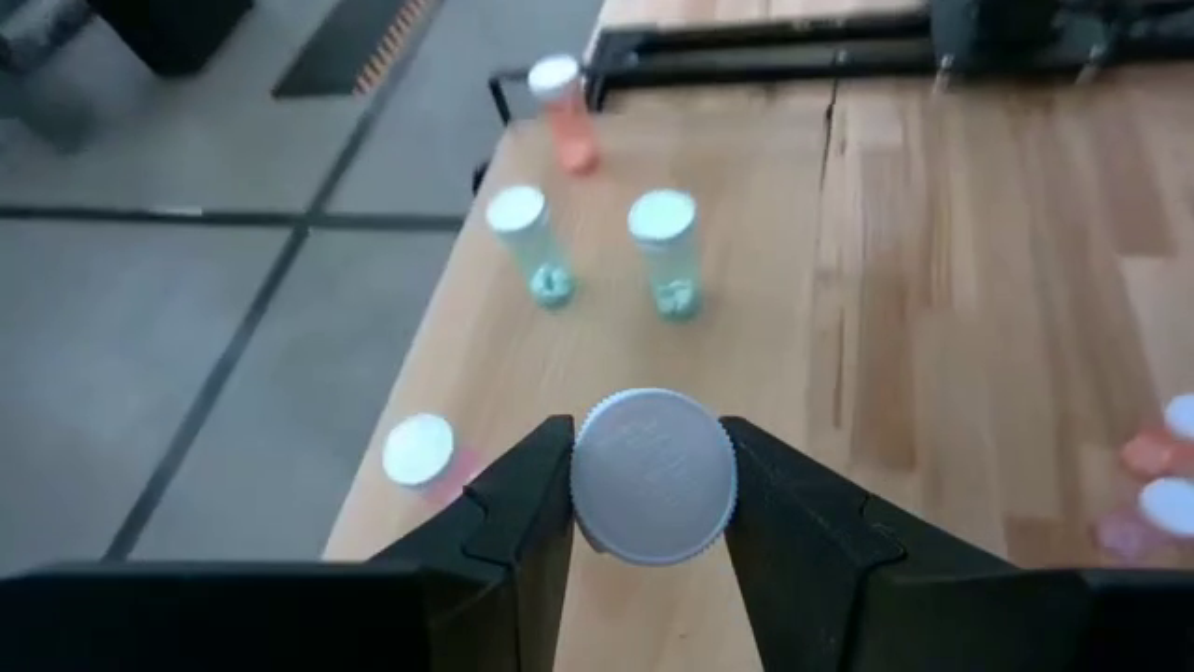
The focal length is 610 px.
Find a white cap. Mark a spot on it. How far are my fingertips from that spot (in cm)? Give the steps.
Where the fingertips would meet: at (657, 447), depth ≈ 11.0 cm
White cap: at (553, 75), depth ≈ 31.0 cm
Forward = object depth − fingertip depth = 31.0 − 11.0 = 20.0 cm
Right of the fingertips ≈ -3.5 cm
Down from the fingertips ≈ -15.6 cm
Straight-line distance = √(forward² + right² + down²) = √(20.0² + (-3.5)² + (-15.6)²) = 25.6 cm
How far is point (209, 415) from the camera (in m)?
1.64
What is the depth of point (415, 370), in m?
0.30
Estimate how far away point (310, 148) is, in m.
2.23
